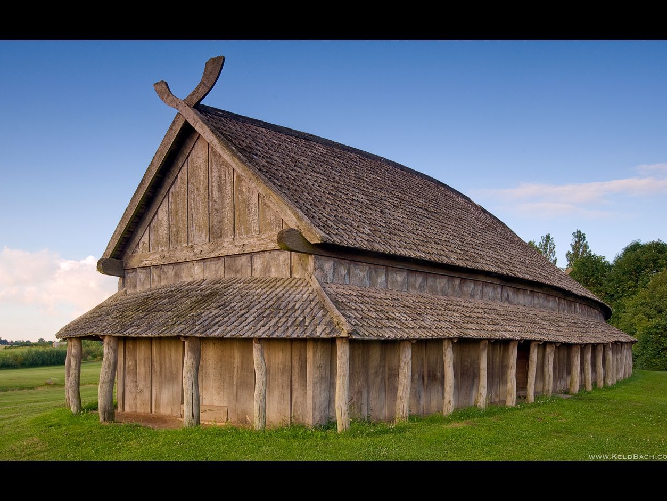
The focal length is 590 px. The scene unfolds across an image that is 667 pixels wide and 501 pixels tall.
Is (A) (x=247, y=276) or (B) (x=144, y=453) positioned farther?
(A) (x=247, y=276)

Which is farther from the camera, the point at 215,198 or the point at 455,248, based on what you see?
the point at 455,248

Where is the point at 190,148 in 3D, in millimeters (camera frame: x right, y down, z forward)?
(-4261, -3046, 17576)

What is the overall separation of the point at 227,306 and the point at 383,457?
5.63 meters

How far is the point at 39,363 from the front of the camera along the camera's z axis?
4761cm

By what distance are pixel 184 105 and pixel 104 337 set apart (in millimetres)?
6852

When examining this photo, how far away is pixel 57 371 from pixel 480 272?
32.6 metres

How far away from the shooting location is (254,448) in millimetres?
11435

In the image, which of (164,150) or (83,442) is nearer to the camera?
(83,442)

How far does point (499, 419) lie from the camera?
1589 cm

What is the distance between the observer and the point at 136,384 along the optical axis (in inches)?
692

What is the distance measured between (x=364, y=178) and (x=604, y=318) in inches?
1054

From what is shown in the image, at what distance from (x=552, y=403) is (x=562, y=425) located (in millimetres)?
4892

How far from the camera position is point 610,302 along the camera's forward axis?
6609 centimetres

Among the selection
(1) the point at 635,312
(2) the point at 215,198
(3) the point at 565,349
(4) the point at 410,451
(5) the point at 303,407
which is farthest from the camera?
(1) the point at 635,312

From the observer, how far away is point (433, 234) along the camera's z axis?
1985cm

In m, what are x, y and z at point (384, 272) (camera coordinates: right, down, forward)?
(1.43, 0.60, 16.42)

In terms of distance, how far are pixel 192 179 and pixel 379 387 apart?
26.8ft

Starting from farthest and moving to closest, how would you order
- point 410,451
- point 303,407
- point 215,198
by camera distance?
point 215,198 → point 303,407 → point 410,451

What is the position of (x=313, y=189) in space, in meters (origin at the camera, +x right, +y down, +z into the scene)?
(-0.58, -1.74, 16.81)

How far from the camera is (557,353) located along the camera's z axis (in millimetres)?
24689

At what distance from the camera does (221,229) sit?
652 inches

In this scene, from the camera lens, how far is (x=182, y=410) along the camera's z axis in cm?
1606
